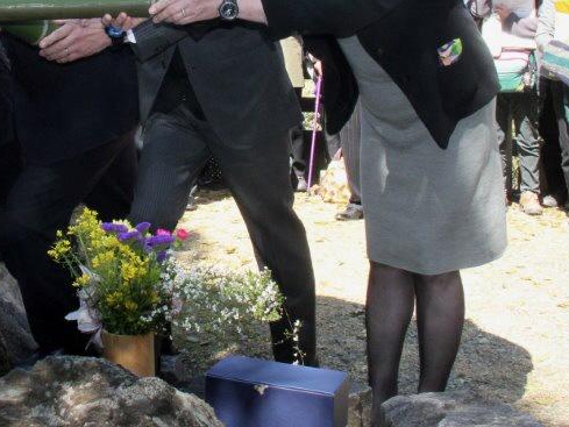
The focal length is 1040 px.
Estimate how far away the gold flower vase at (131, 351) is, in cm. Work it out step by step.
Edge pixels: (102, 351), (156, 351)
Actual size ≈ 19.0 cm
Size in the image = 156 − 102 = 54 px
Distance = focal length × actual size / size in the image = 1040 × 19.0 / 54 = 365.9 cm
